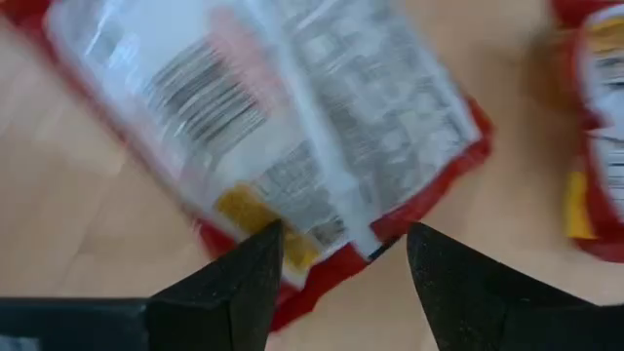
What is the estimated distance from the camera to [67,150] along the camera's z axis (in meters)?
0.128

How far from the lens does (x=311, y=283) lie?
0.385ft

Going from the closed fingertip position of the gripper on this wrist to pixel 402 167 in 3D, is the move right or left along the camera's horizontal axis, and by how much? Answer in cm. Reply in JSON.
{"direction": "right", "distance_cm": 2.0}

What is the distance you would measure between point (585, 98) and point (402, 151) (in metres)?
0.077

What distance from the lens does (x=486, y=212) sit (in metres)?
0.142

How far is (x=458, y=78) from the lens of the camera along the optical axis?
149 mm

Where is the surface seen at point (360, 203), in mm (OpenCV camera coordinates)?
(15, 8, 106)

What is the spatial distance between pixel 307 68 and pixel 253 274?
0.062 m

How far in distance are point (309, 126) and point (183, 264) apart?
78mm

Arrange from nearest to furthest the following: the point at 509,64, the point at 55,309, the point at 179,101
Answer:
the point at 55,309
the point at 179,101
the point at 509,64

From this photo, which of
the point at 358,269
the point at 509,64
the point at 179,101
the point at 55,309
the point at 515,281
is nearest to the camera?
the point at 55,309

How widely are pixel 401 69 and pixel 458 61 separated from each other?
0.063 meters

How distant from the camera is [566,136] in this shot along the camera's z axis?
0.151 m

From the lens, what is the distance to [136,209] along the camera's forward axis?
128mm

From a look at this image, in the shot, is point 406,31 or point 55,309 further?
point 406,31

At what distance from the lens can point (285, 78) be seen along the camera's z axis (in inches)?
3.77

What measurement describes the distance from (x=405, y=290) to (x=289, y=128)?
87 millimetres

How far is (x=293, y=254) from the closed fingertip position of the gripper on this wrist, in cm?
1.9

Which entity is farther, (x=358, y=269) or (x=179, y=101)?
(x=358, y=269)

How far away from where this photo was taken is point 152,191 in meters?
0.129

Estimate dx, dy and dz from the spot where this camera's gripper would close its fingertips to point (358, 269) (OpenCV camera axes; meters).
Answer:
(0.006, 0.015, 0.009)

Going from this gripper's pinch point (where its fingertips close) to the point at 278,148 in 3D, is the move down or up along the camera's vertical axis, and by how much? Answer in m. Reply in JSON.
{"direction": "up", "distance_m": 0.028}

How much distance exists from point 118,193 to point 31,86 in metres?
0.058

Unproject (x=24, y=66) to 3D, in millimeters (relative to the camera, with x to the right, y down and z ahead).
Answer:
(-121, -47, 130)

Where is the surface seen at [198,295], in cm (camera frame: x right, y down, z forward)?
(-2.2, 2.2, 5.9)

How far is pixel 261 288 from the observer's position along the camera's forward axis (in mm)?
79

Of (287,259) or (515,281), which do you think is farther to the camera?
(287,259)
